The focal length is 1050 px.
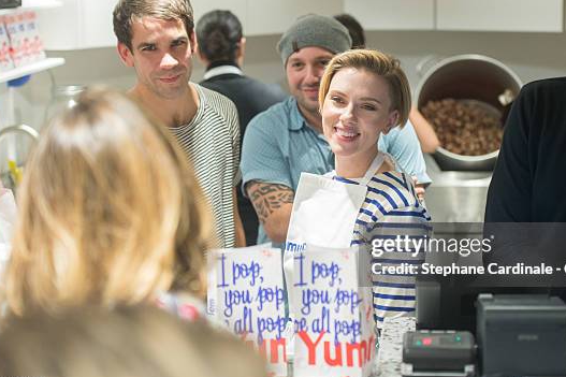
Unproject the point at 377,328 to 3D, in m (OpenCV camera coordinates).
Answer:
(0.19, 0.28, 2.11)

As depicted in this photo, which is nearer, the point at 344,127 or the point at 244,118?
the point at 344,127

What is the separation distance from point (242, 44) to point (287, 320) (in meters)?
1.85

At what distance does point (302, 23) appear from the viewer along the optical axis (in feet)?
9.17

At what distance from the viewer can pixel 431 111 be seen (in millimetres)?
4286

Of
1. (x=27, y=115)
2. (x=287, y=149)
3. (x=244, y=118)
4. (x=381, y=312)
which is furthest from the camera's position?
(x=27, y=115)

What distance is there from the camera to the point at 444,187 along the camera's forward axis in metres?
4.08

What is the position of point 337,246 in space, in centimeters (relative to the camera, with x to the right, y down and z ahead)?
(11, 12, 219)

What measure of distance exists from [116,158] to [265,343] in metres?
0.91

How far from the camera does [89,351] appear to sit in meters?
0.66

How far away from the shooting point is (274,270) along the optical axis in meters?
1.83

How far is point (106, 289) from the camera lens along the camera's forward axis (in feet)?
3.09

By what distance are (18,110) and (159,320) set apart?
3588 mm

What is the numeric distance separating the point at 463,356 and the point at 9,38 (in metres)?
2.38

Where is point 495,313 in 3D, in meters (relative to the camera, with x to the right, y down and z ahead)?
(0.36, 0.21, 1.77)

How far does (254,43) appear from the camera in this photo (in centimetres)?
515

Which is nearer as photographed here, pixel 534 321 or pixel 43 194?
pixel 43 194

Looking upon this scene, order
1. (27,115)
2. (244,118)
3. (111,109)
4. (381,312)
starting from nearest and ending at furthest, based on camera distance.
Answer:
1. (111,109)
2. (381,312)
3. (244,118)
4. (27,115)

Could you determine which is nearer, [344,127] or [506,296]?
[506,296]

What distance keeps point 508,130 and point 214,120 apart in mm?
810

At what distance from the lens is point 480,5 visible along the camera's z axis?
14.7 ft

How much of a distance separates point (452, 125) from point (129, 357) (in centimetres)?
369

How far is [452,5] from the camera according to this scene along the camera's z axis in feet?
14.9
